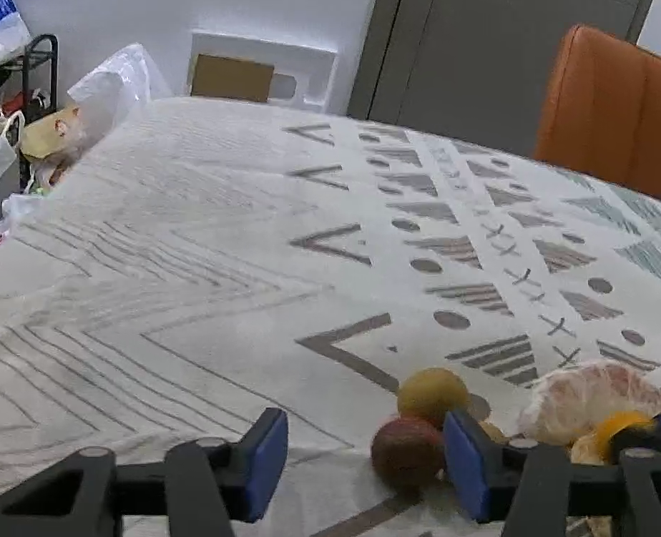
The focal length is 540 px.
Give me the difference in range between the spot at pixel column 466, row 203 and the spot at pixel column 222, row 462, the first being farther. (in m) Tell me briefly.
Around 0.271 metres deeper.
distance from camera to the spot at pixel column 121, row 90 in m? Answer in a sentence.
I'd say 1.371 metres.
What's the range from the camera to the spot at pixel column 330, row 495 in m? Tell me briefly.
0.165 metres or so.
Between the spot at pixel column 518, row 423 and the spot at pixel column 370, row 111, what's closest to the camera? Reply in plain English.
The spot at pixel column 518, row 423, by the look of it.
Depth reading at the spot at pixel column 232, row 64 in m? Tell me briefly.
Roughly 1.532 metres from the viewpoint.
